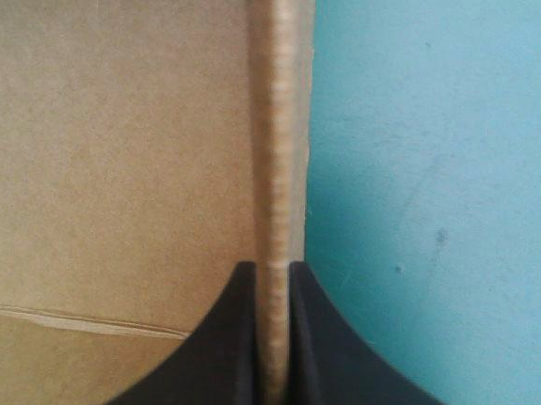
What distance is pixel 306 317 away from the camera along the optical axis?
0.302 ft

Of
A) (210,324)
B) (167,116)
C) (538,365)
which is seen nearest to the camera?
(210,324)

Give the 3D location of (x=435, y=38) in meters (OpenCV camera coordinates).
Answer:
(0.125, -0.124, 0.348)

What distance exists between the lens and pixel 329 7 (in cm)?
37.2

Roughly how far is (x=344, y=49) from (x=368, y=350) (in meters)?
0.32

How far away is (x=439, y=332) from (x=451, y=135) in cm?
13.7

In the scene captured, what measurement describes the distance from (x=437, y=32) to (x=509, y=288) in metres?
0.19

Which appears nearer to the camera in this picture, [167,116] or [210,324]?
[210,324]

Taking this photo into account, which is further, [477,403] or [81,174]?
[477,403]

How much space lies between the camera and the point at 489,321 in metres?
0.31

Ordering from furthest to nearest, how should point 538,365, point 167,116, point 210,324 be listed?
point 538,365
point 167,116
point 210,324

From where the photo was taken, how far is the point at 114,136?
15.2cm

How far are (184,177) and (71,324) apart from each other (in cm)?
7.6

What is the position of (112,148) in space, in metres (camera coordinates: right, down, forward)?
(-0.052, -0.018, 0.153)

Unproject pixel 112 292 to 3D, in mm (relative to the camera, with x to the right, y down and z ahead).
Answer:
(-57, 32, 170)

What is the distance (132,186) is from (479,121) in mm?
269

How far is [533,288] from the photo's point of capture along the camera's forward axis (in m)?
0.31

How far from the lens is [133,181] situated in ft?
0.51

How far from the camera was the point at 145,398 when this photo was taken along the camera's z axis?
0.07 metres

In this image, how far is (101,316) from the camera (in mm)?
175

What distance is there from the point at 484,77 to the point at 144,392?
34.0 cm

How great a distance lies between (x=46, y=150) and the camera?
0.16 m

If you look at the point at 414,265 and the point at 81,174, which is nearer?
the point at 81,174
